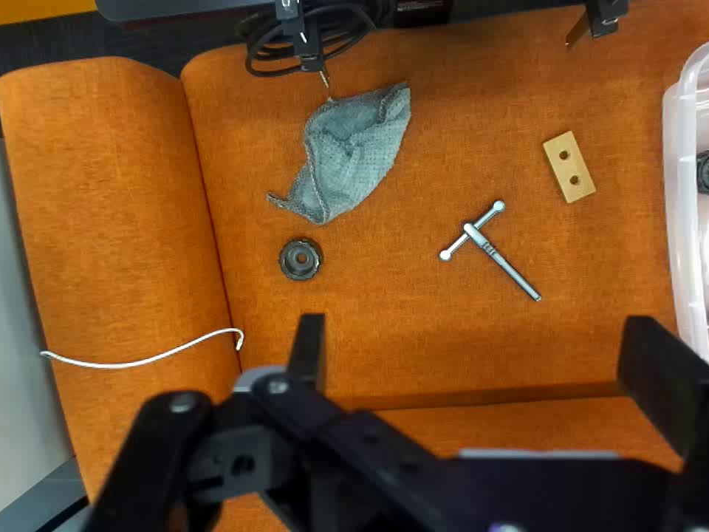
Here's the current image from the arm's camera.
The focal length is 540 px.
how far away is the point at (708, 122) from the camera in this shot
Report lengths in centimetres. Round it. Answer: approx. 67 centimetres
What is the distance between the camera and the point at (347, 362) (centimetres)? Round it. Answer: approx. 83 centimetres
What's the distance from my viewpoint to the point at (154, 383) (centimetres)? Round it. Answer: approx. 74 centimetres
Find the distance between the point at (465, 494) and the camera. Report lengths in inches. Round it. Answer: approx. 3 inches
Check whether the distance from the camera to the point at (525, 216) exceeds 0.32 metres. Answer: yes
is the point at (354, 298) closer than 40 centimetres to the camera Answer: no
